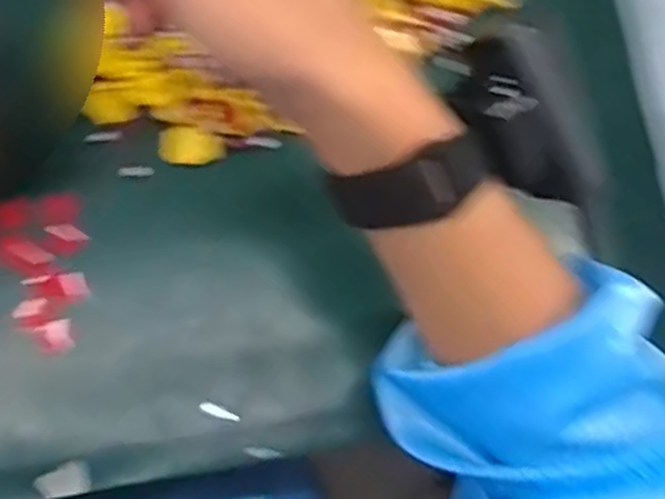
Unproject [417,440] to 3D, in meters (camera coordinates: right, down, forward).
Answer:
(0.036, 0.081, 0.337)

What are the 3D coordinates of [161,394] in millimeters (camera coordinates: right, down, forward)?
(-87, 74, 396)

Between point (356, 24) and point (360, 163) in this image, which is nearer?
point (356, 24)

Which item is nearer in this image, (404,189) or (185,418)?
(404,189)

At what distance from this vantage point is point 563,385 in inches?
11.20

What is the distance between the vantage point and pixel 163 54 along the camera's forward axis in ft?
1.369

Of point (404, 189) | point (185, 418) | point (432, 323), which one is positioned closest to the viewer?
point (404, 189)

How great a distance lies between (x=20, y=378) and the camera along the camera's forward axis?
38.6cm

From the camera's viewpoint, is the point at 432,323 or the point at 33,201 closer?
the point at 432,323

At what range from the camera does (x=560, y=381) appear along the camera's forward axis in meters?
0.285

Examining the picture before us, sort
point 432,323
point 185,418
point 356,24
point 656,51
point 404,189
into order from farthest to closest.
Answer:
point 656,51, point 185,418, point 432,323, point 404,189, point 356,24

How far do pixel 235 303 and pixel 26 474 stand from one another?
13.2cm

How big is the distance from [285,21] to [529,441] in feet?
0.563

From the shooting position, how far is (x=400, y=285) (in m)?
0.336

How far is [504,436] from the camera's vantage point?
11.73 inches

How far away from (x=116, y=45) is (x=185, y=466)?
0.221m

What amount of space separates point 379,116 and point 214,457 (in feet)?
0.659

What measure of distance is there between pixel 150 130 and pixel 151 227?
0.171 ft

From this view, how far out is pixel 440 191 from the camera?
0.277 metres

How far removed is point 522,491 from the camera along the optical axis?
311 mm

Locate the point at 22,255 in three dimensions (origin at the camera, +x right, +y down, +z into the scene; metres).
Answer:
(-0.158, 0.003, 0.395)

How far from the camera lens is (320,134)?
0.275m

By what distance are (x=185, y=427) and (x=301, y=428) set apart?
0.190 ft
